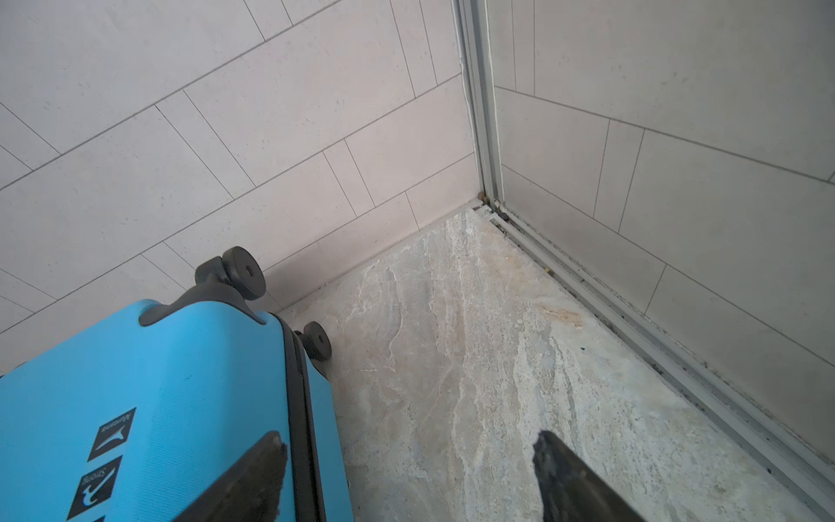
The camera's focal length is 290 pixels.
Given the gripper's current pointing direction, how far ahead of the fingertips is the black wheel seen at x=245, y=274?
Approximately 21.9cm.
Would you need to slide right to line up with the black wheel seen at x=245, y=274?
nope
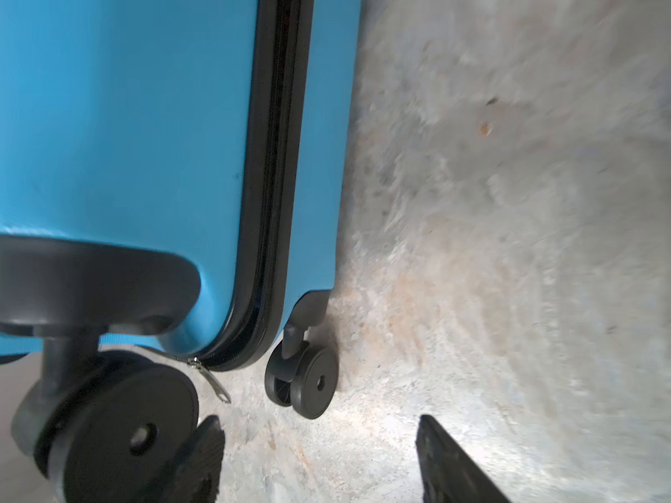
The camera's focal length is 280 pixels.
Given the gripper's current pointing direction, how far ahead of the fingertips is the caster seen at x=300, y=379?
Approximately 10.9cm.
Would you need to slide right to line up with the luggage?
nope
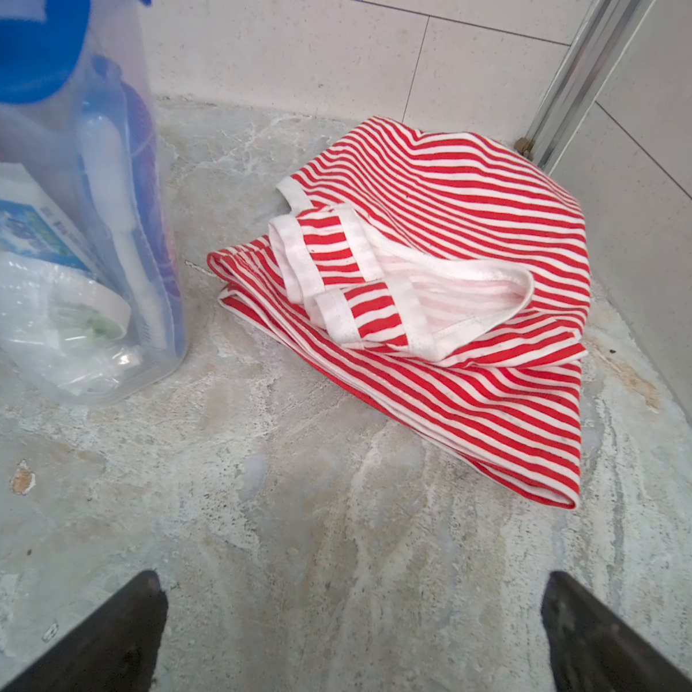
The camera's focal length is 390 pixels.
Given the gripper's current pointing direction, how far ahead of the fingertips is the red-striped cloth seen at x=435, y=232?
Approximately 22.5cm.
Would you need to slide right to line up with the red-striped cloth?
yep
